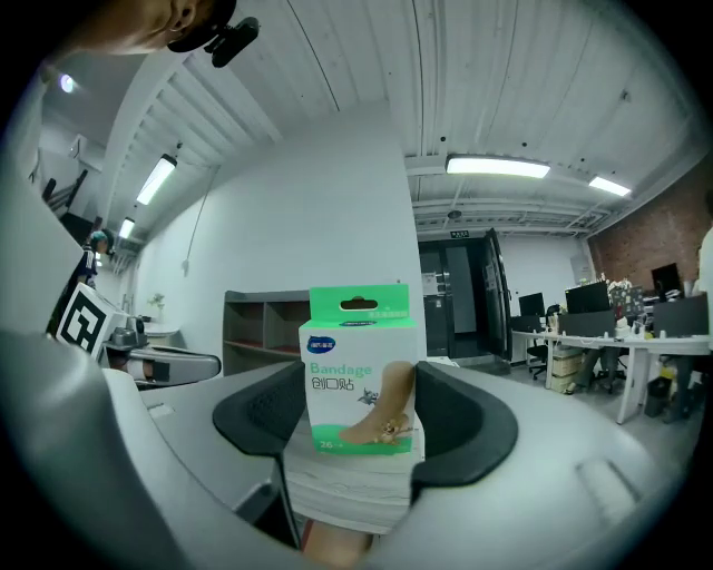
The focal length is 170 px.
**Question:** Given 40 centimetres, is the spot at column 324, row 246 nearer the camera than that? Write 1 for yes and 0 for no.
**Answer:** 0

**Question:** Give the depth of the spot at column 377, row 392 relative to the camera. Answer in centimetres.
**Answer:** 9

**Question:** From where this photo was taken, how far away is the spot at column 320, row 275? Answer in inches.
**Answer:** 30

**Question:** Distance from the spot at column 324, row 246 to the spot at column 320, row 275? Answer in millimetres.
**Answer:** 147

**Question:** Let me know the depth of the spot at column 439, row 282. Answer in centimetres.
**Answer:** 324

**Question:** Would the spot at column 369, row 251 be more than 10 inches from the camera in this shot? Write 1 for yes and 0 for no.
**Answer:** 1

